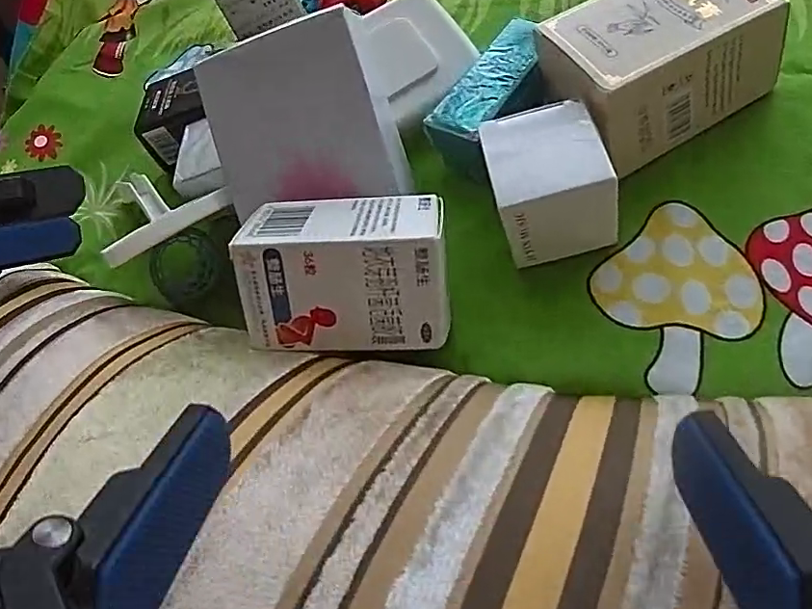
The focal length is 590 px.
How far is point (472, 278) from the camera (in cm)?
22.7
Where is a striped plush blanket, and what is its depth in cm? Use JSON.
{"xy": [445, 561], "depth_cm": 11.1}
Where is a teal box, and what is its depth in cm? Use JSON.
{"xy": [484, 89], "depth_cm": 23.5}
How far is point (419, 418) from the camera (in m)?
0.154
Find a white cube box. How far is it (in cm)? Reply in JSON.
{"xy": [551, 185], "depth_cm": 19.0}
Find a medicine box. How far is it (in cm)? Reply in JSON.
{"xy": [349, 272], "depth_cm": 18.3}
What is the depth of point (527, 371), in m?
0.204
